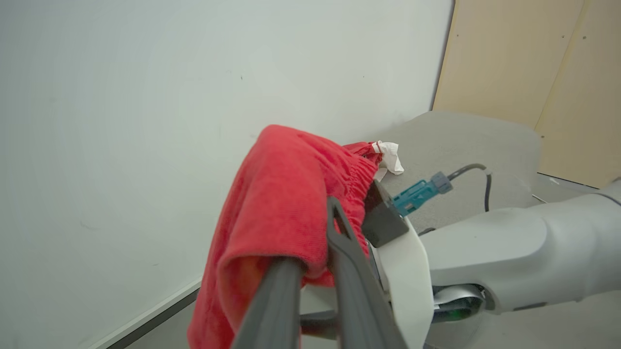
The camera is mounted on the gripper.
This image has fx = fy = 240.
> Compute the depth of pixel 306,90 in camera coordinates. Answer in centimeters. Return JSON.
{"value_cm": 77.6}
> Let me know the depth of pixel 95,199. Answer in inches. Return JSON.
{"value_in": 18.0}
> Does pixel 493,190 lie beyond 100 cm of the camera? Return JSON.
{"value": false}
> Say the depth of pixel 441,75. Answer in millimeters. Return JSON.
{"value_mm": 1534}
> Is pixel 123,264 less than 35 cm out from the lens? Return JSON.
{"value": false}
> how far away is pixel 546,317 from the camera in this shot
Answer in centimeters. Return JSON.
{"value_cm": 61.4}
